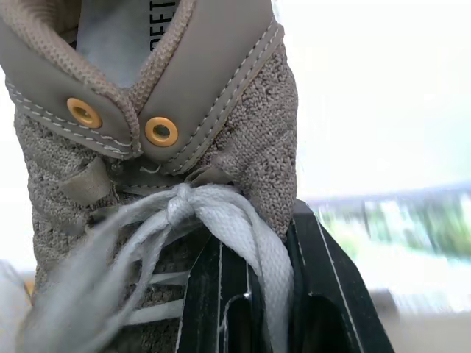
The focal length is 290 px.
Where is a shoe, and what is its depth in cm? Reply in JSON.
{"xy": [126, 117], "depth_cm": 6.5}
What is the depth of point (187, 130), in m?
0.073
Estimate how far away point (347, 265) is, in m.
0.065
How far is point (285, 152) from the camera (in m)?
0.076
